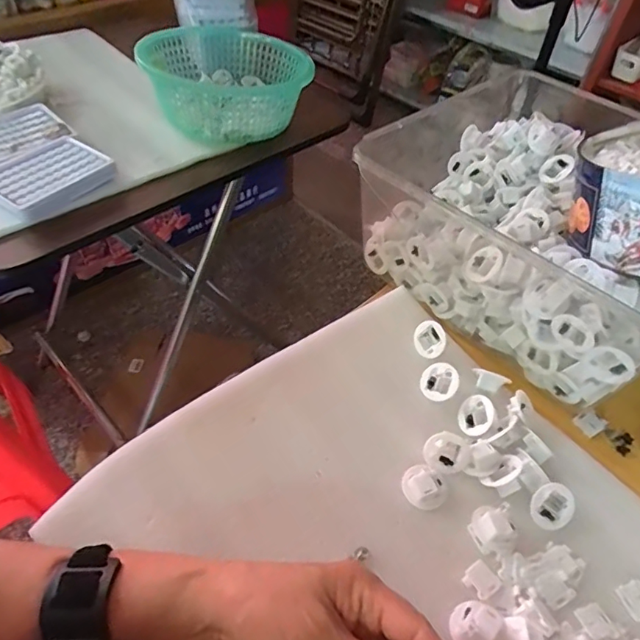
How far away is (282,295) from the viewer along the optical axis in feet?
4.810

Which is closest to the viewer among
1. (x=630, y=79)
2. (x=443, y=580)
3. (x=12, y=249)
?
(x=443, y=580)

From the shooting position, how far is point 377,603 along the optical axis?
10.36 inches

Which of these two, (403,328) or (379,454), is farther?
(403,328)

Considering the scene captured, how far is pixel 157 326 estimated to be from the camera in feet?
4.410

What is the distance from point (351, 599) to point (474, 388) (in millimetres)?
218

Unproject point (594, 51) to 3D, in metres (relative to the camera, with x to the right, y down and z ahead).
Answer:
(0.885, -0.866, 1.596)

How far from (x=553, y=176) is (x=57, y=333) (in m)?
1.269

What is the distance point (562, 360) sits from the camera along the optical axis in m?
0.410

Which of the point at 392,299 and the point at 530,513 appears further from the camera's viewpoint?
the point at 392,299

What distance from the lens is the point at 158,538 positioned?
33.5cm

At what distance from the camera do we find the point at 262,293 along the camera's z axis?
1452 millimetres

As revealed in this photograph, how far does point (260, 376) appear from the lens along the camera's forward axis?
40.1 cm

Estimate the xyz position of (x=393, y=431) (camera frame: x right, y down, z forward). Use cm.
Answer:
(6.0, 9.1, 40.2)

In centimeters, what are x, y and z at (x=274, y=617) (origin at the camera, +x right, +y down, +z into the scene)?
(-2.4, 15.4, 25.5)

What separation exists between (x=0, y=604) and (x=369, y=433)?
258 mm

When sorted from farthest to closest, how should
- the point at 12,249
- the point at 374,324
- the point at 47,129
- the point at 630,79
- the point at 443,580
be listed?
the point at 630,79
the point at 47,129
the point at 12,249
the point at 374,324
the point at 443,580

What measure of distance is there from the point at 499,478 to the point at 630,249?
193 millimetres

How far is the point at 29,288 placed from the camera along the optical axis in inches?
50.27

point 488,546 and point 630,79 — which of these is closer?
point 488,546

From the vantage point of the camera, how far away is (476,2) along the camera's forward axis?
1883mm

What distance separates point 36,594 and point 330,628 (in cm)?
16.4

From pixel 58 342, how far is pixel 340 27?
1694 millimetres
